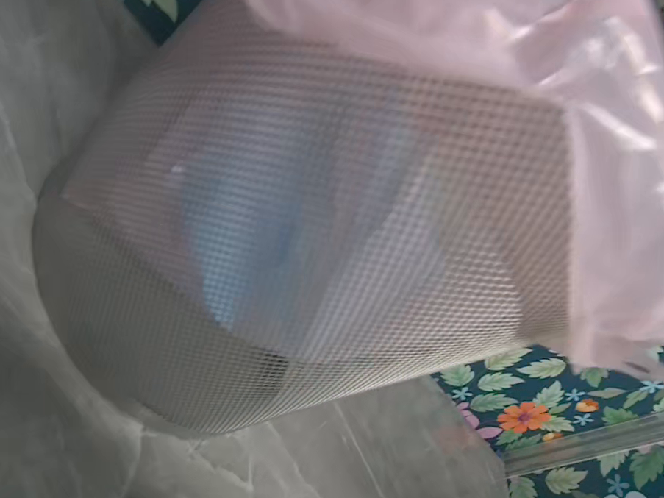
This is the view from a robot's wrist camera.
How far back from the lens is pixel (388, 210)?
(1) 375mm
(2) 261mm
(3) 181mm
=> (3)
How far back from the lens is pixel (507, 417)?
(1) 1796mm
(2) 3780mm
(3) 406mm
(4) 854mm
=> (4)
How far back from the lens is pixel (242, 262)?
(1) 154mm
(2) 225mm
=> (2)
